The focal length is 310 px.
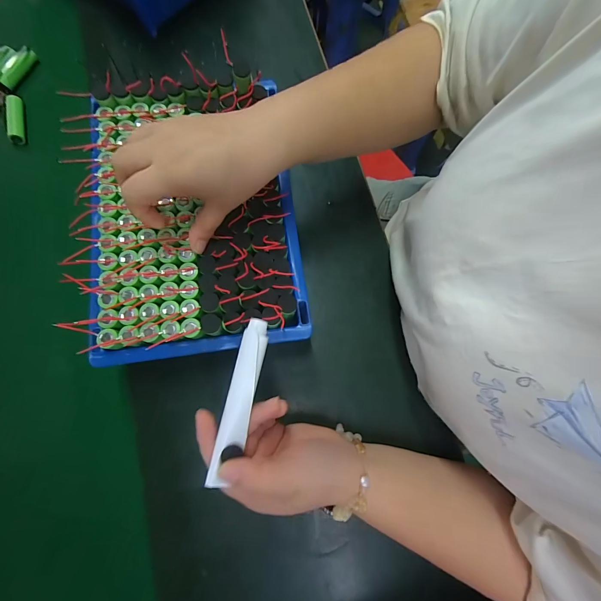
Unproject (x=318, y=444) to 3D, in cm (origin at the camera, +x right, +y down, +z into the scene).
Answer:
(1.5, 11.9, 25.9)

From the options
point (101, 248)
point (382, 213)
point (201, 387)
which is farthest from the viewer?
point (382, 213)

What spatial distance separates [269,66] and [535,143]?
1.336ft

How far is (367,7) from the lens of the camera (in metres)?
1.219

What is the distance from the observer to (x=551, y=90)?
0.193 meters

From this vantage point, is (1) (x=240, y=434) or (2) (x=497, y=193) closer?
(2) (x=497, y=193)

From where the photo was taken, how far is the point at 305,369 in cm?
36.0

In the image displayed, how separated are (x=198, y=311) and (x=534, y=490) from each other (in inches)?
11.32

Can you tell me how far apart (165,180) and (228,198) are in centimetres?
4.9

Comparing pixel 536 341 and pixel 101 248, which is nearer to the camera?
pixel 536 341

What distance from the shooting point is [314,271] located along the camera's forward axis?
15.21 inches

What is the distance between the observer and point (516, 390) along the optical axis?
0.195m

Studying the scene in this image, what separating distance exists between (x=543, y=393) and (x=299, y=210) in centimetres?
31.3

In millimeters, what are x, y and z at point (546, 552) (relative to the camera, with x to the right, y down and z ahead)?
(170, 174, 217)

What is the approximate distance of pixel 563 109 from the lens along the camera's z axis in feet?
0.598

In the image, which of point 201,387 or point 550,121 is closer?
point 550,121

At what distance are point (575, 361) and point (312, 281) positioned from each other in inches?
10.12

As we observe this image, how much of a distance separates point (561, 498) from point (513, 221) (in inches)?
6.85

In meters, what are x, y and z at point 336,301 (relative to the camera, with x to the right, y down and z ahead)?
(0.044, 0.001, 0.381)

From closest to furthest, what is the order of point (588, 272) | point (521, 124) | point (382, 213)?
point (588, 272) → point (521, 124) → point (382, 213)

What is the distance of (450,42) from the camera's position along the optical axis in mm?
260

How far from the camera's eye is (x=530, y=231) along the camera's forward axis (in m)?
0.194

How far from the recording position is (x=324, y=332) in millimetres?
373
